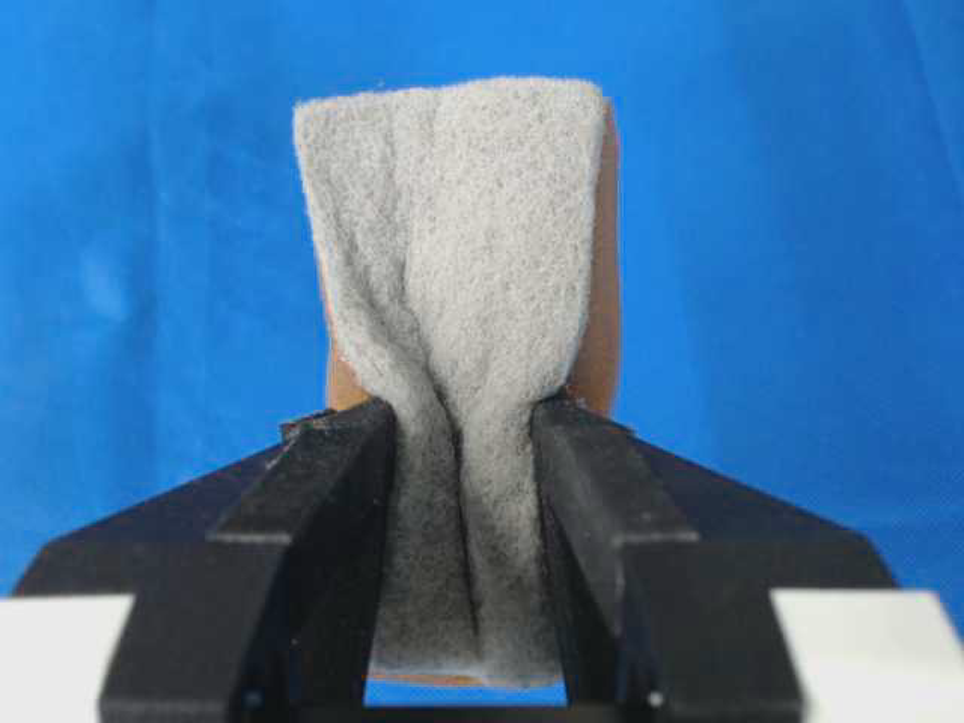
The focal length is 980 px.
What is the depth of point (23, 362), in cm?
33.0
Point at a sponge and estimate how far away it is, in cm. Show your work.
Location: (454, 243)
Opposite edges: (449, 87), (515, 686)
Apparent size = sqrt((515 - 449)^2 + (686 - 87)^2) = 603 px
Physical size ≈ 9.8 cm
Depth = focal length * physical size / apparent size = 980 * 9.8 / 603 = 15.9 cm
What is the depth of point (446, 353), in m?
0.160
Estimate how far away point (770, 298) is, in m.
0.328
